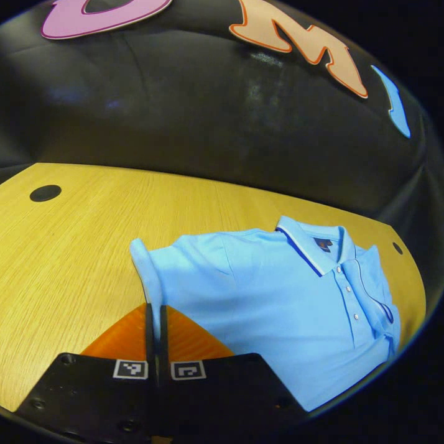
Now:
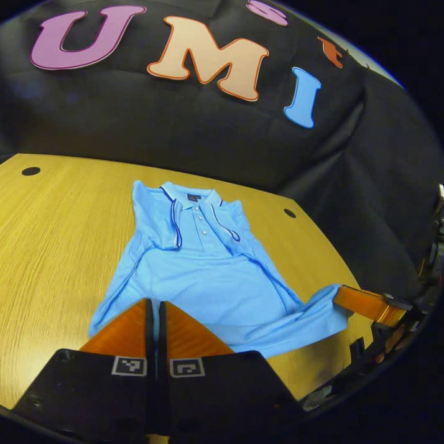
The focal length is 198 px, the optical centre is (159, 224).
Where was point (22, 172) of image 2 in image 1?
[34, 194]
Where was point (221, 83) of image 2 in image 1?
[328, 66]
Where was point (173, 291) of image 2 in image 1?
out of view
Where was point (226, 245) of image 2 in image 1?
[373, 333]
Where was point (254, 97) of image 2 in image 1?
[363, 93]
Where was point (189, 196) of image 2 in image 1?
[317, 242]
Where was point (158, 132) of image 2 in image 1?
[261, 129]
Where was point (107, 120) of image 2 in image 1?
[176, 105]
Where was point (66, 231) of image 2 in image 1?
hidden
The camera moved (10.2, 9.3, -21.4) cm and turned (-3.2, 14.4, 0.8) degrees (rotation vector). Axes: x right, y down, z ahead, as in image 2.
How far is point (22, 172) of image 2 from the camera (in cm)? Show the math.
In image 1: (34, 194)
Lens distortion: too large to triangulate
Depth ≈ 42.7 cm
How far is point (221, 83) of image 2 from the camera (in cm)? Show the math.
In image 1: (328, 66)
Lens distortion: too large to triangulate
Depth ≈ 39.4 cm
